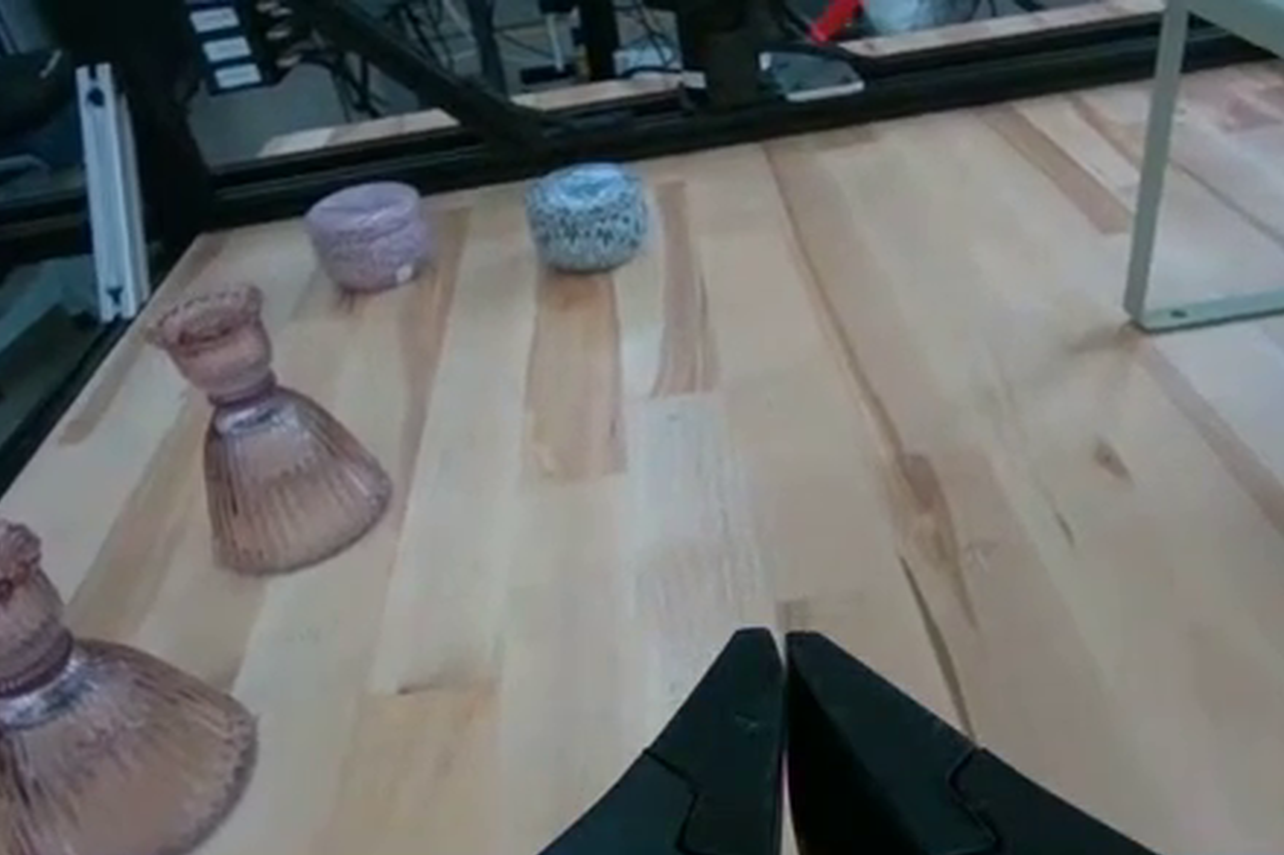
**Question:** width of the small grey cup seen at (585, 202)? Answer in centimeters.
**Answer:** 6.2

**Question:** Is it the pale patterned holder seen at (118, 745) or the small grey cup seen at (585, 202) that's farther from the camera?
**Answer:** small grey cup

